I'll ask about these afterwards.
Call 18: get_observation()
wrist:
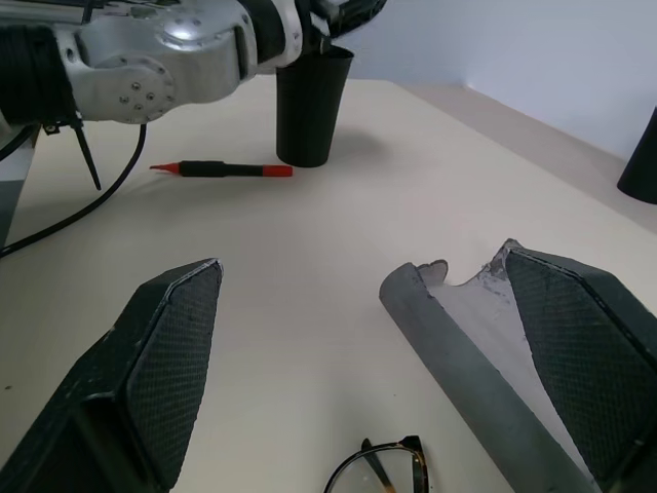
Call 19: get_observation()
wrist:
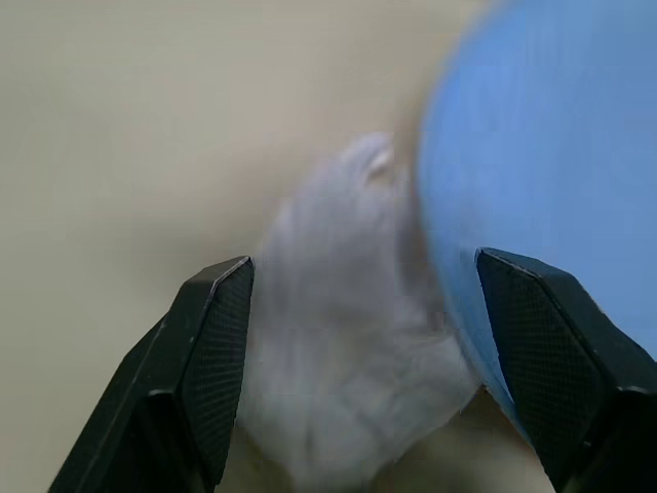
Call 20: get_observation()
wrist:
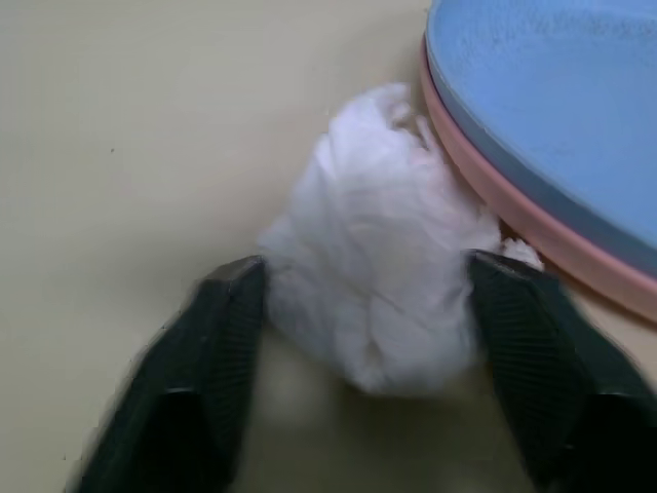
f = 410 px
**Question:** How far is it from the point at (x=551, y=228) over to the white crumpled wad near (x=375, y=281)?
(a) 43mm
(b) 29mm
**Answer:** a

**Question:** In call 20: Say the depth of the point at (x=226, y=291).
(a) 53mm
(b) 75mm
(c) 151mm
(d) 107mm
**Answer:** b

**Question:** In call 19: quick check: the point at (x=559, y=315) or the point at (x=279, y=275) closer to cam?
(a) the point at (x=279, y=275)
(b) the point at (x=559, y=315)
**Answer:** b

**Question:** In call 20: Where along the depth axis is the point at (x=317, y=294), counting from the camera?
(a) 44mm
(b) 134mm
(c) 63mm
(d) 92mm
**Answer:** d

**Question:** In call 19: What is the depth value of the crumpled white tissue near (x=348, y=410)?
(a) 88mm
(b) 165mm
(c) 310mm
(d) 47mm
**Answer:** a

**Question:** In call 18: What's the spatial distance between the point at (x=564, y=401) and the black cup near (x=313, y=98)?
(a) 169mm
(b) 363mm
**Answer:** b

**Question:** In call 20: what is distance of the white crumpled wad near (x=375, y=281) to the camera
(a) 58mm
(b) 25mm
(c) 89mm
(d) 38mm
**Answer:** c

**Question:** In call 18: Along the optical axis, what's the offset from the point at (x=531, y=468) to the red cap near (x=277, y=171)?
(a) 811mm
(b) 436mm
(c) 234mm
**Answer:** c

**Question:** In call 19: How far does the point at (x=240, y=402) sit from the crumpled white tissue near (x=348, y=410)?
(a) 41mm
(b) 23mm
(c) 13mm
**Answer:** b

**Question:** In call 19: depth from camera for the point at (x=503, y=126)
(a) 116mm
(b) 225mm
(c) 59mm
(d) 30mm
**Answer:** a

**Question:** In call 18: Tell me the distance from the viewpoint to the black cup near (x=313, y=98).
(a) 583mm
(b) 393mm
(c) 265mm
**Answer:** b

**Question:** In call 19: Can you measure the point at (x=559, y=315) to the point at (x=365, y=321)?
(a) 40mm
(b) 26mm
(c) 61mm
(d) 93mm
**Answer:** a

